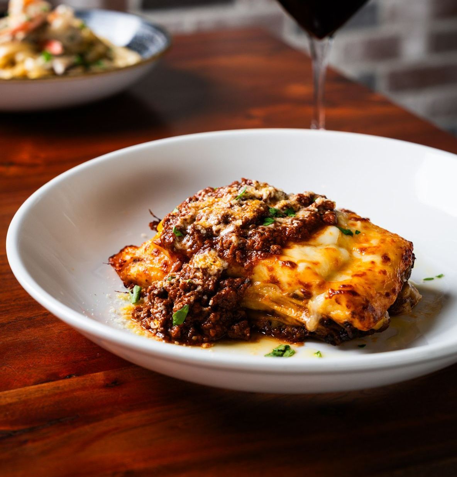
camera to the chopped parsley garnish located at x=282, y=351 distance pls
42.3 cm
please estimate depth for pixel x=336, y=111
74.1 cm
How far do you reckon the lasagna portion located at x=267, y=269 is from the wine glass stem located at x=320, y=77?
27.2 cm
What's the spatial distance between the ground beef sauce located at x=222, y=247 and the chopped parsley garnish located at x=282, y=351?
5.9 cm
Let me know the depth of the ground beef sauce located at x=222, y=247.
44.8 cm
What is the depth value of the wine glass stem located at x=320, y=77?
67.0 cm
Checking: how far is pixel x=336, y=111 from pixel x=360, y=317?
35.6 cm
